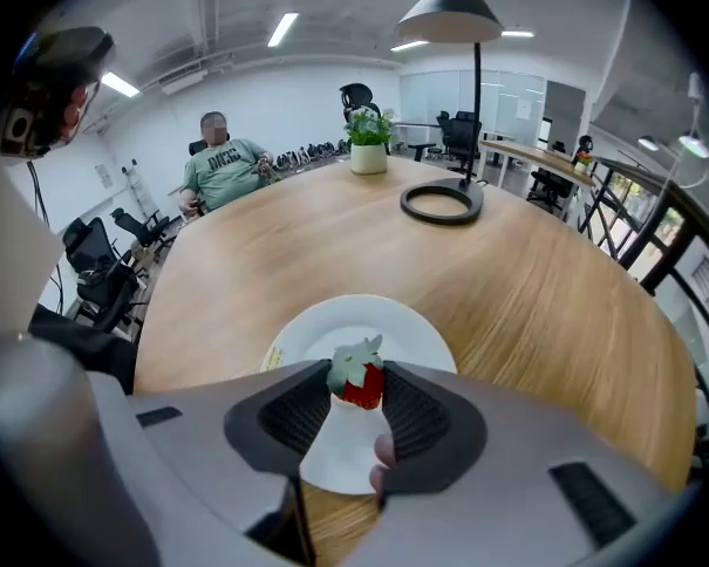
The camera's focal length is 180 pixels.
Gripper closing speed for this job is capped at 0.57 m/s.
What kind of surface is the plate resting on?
A light wooden tabletop.

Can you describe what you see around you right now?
My gripper is holding a red strawberry with a pale green top over a white plate on a wooden table. Further back on the table are a potted plant and a black lamp. A person in a green T-shirt is sitting beyond the table in a room with office chairs and white walls.

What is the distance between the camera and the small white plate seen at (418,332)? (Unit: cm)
13.9

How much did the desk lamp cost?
I can't tell that from the photo.

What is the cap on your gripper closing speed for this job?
0.57 m/s.

